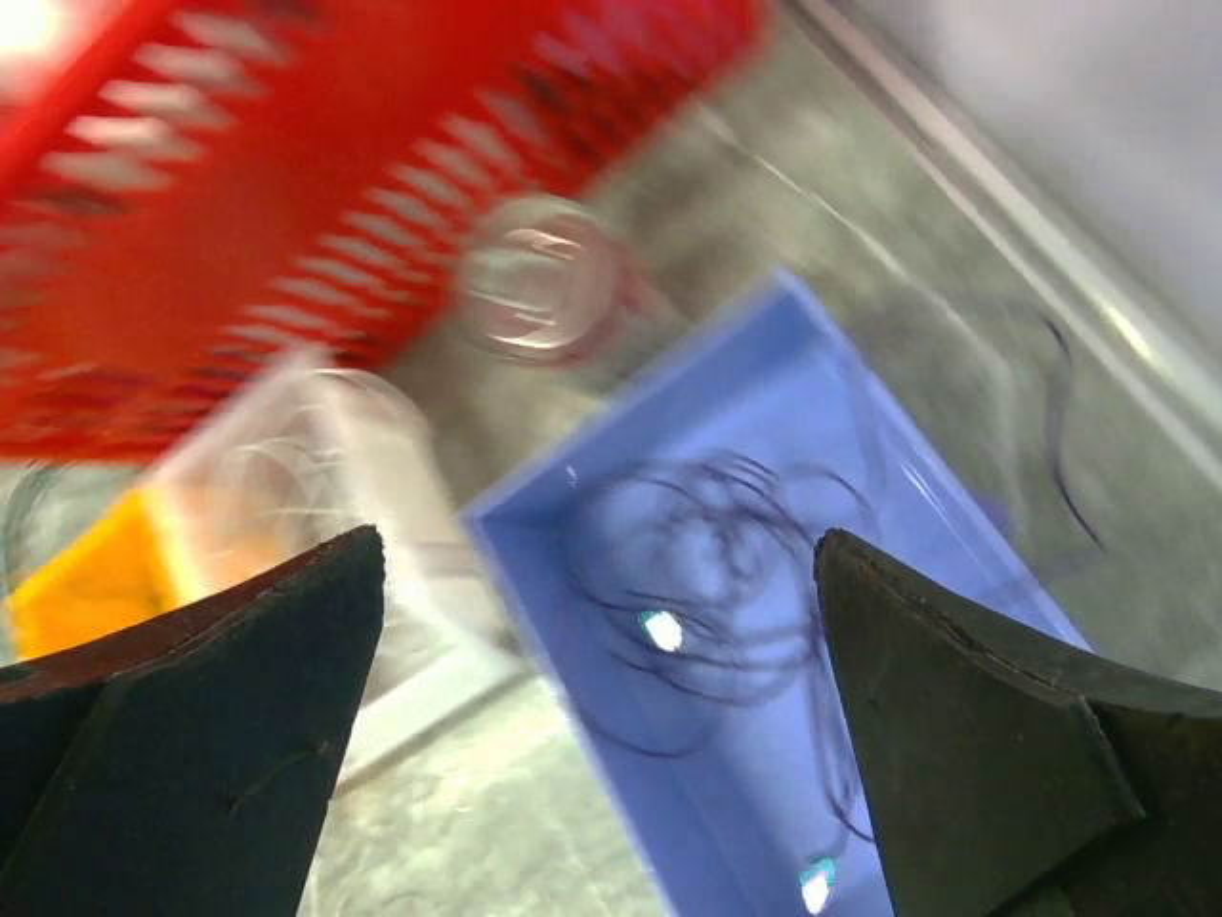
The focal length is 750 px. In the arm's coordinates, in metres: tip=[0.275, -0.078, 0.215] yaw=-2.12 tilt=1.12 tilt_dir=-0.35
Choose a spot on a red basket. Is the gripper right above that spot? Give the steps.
Red basket: at (243, 180)
Spot straight below the gripper: (794, 582)
Error right in the image ≈ -0.160 m
Error up in the image ≈ 0.139 m
Image right, in the arm's axes = (cos(yaw), sin(yaw)) = (cos(-2.12), sin(-2.12)) = (-0.522, -0.853)
Image up, in the arm's axes = (-sin(yaw), cos(yaw)) = (0.853, -0.522)
Move = error right × image right + error up × image up = -0.160 × (-0.522, -0.853) + 0.139 × (0.853, -0.522) = (0.202, 0.064) m
Goal = tip + move = (0.275, -0.078) + (0.202, 0.064) = (0.477, -0.014) m
Length of the move = √(0.202² + 0.064²) = 0.212 m
Lined up (within 0.02 m)? 0.212 ≥ 0.02, so no
